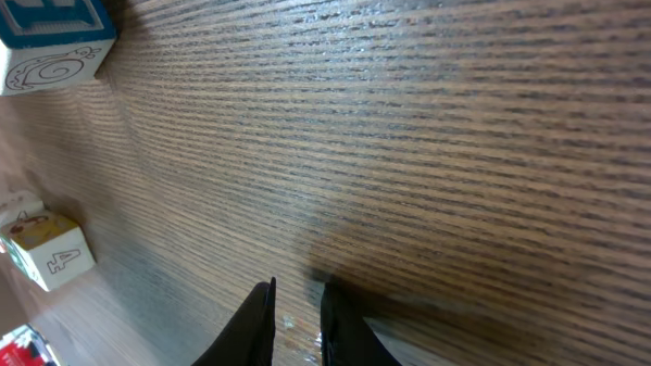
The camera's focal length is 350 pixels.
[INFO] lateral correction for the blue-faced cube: 7.0 cm to the left
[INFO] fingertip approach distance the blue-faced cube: 2.7 cm
